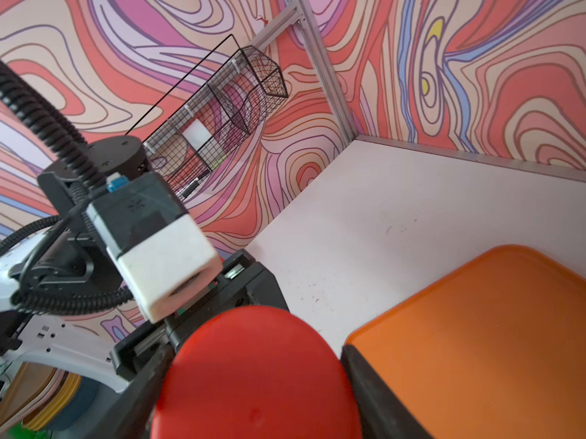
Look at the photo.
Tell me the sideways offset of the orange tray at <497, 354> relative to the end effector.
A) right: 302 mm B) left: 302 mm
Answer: A
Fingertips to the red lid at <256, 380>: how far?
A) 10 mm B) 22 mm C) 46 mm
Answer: B
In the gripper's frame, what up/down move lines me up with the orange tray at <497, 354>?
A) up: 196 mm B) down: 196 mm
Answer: B
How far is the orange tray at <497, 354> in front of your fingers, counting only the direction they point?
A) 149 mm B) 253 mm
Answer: A
